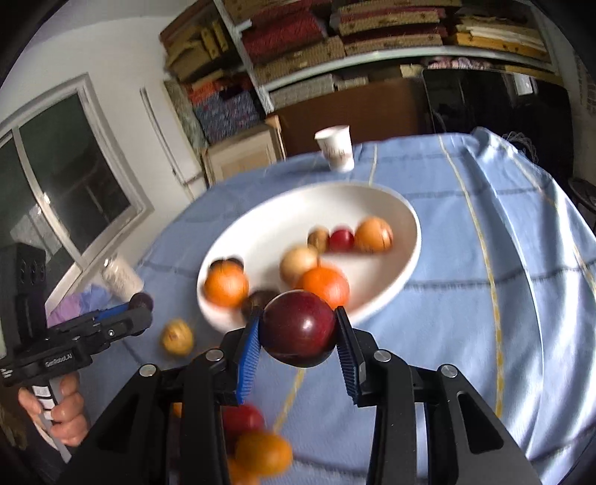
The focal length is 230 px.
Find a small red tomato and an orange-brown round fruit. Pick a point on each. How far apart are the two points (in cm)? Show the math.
Small red tomato: pixel (342, 238), depth ≈ 23.7 cm
Orange-brown round fruit: pixel (226, 283), depth ≈ 21.6 cm
Gap across the image ≈ 12.5 cm
Depth gap = 23.7 − 21.6 = 2.1 cm
Total distance = √(gap across the image² + depth gap²) = √(12.5² + 2.1²) = 12.7 cm
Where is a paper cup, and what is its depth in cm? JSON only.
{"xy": [334, 140], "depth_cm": 40.4}
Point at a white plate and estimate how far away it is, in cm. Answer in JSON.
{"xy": [282, 223], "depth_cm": 34.1}
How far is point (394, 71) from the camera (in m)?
0.855
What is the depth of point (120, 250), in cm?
105.6
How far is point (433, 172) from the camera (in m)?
0.332
